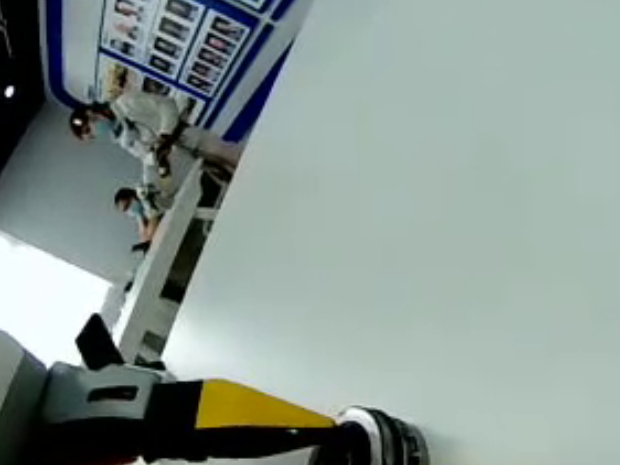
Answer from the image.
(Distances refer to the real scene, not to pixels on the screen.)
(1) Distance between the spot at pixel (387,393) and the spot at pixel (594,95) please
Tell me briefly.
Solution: About 12.6 cm, straight-line.
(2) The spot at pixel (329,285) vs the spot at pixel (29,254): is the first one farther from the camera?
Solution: No
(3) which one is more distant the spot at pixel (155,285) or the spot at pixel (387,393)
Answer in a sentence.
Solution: The spot at pixel (155,285) sits farther back.
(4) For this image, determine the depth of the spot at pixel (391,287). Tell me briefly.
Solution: 19.2 cm or so.
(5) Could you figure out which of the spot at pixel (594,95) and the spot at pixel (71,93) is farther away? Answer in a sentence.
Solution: The spot at pixel (71,93) is further.
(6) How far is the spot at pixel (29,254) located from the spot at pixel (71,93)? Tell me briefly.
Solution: Somewhere around 157.8 cm.
